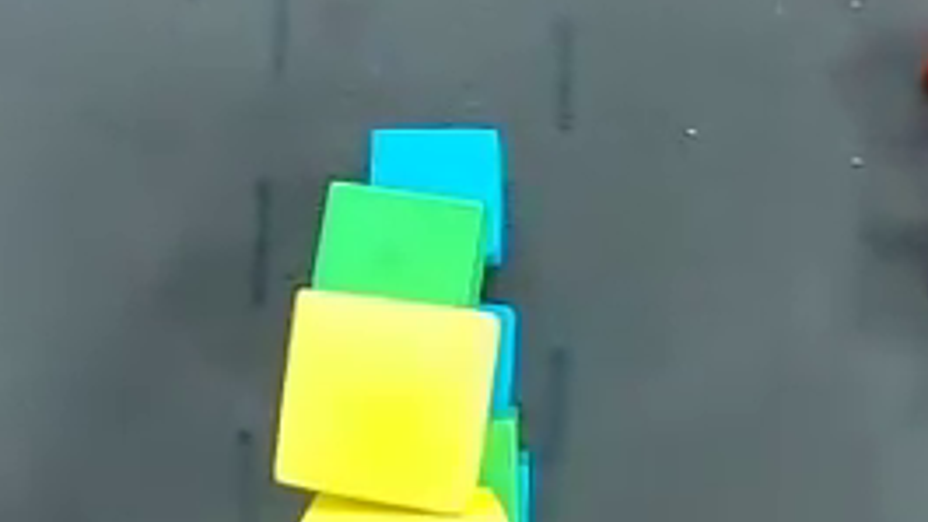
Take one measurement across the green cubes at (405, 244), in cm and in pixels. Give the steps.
True size ≈ 3.1 cm
Edges: (320, 234), (484, 255)
Size in the image = √((484 - 320)² + (255 - 234)²) = 165 px
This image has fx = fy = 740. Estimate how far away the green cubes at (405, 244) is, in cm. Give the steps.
Depth = focal length × true size / size in the image = 740 × 3.1 / 165 = 13.9 cm
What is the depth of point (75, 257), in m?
0.216
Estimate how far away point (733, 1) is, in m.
0.188
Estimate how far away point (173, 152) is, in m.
0.213
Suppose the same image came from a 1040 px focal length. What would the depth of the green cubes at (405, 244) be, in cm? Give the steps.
Depth = focal length × true size / size in the image = 1040 × 3.1 / 165 = 19.5 cm
